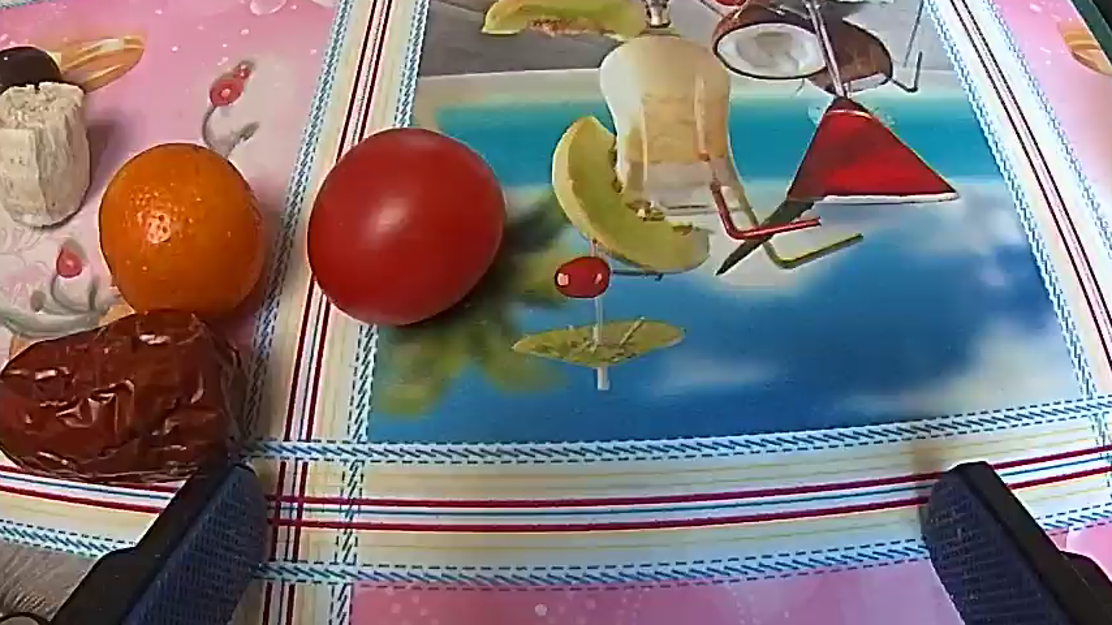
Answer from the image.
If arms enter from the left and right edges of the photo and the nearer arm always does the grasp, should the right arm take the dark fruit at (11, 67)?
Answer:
no
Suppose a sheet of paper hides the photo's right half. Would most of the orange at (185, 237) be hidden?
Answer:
no
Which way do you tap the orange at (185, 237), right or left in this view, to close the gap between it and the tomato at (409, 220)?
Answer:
right
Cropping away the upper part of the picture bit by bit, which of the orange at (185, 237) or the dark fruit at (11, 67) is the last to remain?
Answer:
the orange
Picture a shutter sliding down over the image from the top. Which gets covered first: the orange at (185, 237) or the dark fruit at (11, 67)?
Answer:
the dark fruit
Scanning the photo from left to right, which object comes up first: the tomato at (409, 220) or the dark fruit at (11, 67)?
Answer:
the dark fruit
